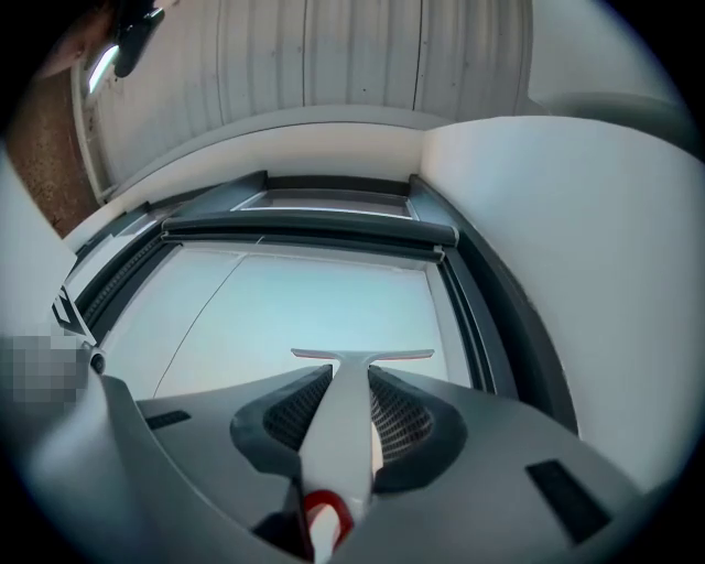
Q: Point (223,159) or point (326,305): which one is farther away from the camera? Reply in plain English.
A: Of point (223,159) and point (326,305), the more remote from the camera is point (223,159).
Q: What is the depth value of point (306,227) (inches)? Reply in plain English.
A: The distance from the camera to point (306,227) comes out to 12.3 inches.
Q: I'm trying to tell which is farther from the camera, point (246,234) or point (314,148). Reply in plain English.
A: Of point (246,234) and point (314,148), the more distant from the viewpoint is point (314,148).
